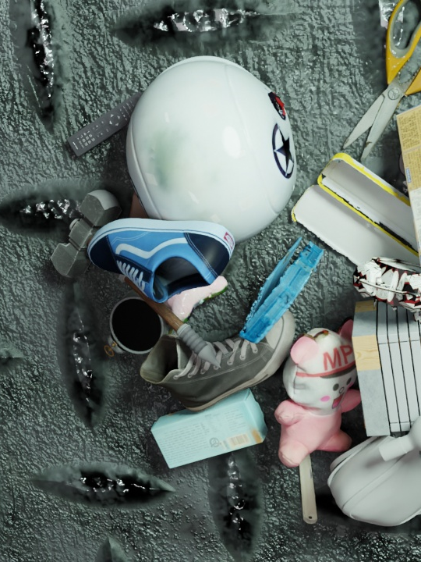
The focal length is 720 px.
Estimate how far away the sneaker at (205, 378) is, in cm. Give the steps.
Opposite edges: (139, 371), (293, 342)
Real size across the view ≈ 23.2 cm
Size in the image = √((293 - 139)² + (371 - 342)²) = 157 px
Distance from the camera = focal length · real size / size in the image = 720 · 23.2 / 157 = 106.4 cm
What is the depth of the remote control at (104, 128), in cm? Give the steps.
Opposite edges: (67, 143), (141, 95)
Real size across the view ≈ 13.0 cm
Size in the image = √((141 - 67)² + (143 - 95)²) = 88 px
Distance from the camera = focal length · real size / size in the image = 720 · 13.0 / 88 = 106.4 cm
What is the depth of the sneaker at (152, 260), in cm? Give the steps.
Opposite edges: (86, 251), (230, 257)
Real size across the view ≈ 19.0 cm
Size in the image = √((230 - 86)² + (257 - 251)²) = 144 px
Distance from the camera = focal length · real size / size in the image = 720 · 19.0 / 144 = 95.0 cm
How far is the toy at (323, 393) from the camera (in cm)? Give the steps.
Opposite edges: (315, 327), (327, 451)
Real size across the view ≈ 18.2 cm
Size in the image = √((327 - 315)² + (451 - 327)²) = 125 px
Distance from the camera = focal length · real size / size in the image = 720 · 18.2 / 125 = 104.8 cm
